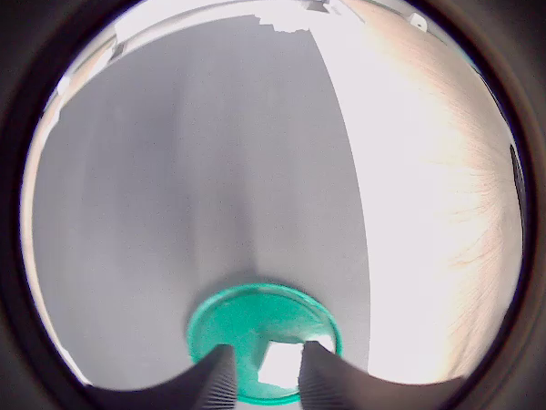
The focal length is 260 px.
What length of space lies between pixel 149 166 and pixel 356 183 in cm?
12.0

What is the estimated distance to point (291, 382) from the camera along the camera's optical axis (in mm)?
114

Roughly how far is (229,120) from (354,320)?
0.440ft

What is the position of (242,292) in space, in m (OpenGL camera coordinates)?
(-0.015, -0.043, -0.121)

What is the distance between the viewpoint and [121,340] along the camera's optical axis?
11.7cm

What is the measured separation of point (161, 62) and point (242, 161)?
0.410 feet

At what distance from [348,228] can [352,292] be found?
3.5 centimetres

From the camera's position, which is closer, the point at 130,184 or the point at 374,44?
the point at 130,184

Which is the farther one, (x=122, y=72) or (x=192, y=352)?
(x=122, y=72)

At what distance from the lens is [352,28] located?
0.163m

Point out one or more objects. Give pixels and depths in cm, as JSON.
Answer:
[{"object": "terminal", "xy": [278, 365], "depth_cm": 11.6}, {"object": "lid", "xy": [246, 322], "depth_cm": 12.0}]

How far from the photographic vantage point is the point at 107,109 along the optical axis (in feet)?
0.475

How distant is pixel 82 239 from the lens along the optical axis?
0.128 metres

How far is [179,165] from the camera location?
5.37 inches

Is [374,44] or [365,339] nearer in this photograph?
[365,339]

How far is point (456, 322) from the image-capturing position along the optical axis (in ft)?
0.394

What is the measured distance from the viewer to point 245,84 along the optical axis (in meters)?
0.145

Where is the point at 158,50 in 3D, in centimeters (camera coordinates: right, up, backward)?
(-10.5, 14.5, -15.5)
